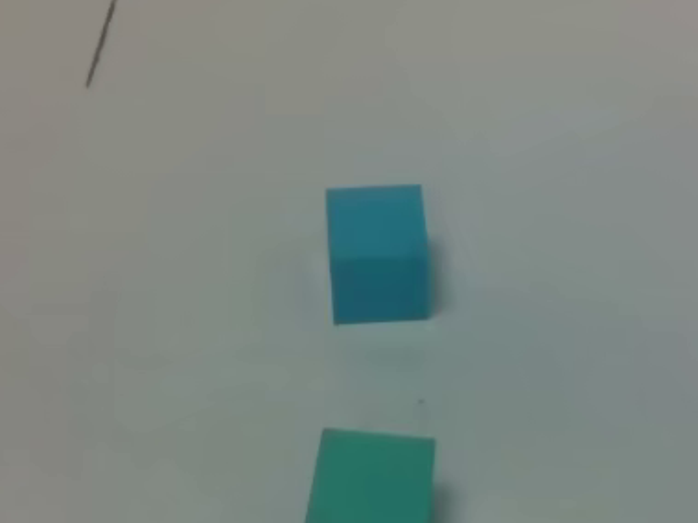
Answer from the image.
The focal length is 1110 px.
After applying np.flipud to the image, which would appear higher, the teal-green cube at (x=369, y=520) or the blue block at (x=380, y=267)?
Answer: the teal-green cube
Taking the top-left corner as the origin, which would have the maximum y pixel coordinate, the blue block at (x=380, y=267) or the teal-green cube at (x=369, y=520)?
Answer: the teal-green cube
